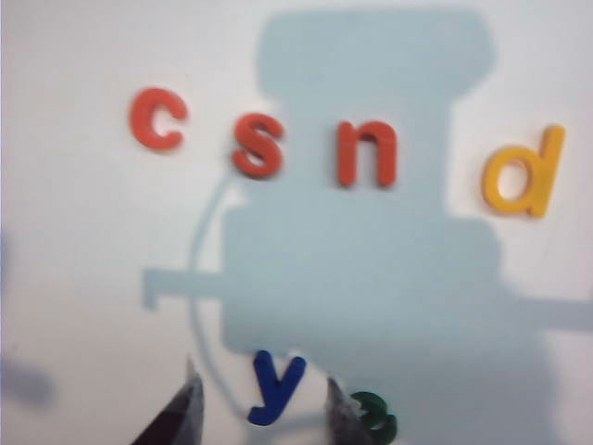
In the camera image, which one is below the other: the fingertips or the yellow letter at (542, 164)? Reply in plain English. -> The fingertips appear below the yellow letter at (542, 164) in the camera image.
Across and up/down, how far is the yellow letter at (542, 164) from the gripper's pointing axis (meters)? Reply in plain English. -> Aligning the claw with the yellow letter at (542, 164) in the tool frame takes 0.091 m to the right and 0.021 m up.
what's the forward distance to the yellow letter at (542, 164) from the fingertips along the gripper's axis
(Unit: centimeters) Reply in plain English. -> The forward offset of the yellow letter at (542, 164) from the gripper's fingertips along the gripper's axis is 7.6 cm.
